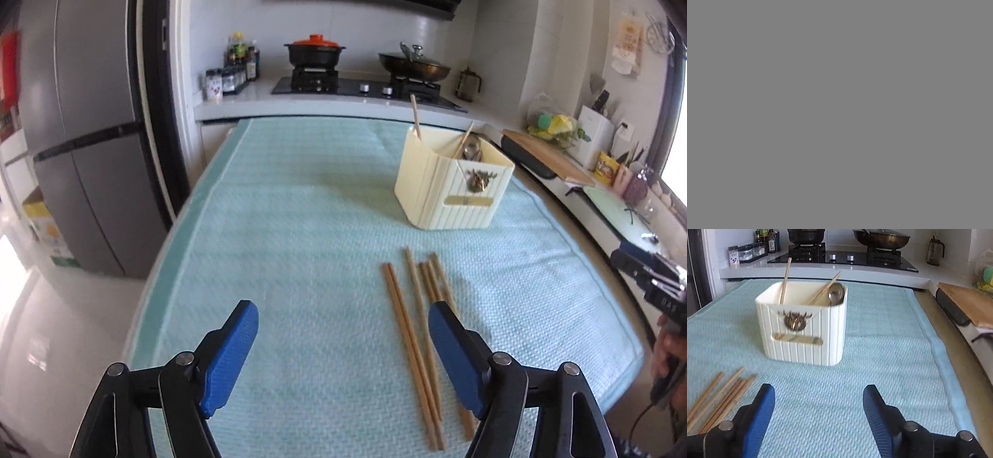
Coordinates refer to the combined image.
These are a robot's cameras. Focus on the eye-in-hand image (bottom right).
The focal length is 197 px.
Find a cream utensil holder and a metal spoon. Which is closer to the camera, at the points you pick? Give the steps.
Cream utensil holder: at (803, 324), depth: about 33.1 cm
Metal spoon: at (837, 293), depth: about 40.9 cm
Compare the depths: 33.1 < 40.9
Closer: cream utensil holder
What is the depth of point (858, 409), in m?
0.288
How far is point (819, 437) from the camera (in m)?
0.248
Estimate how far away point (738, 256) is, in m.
0.939
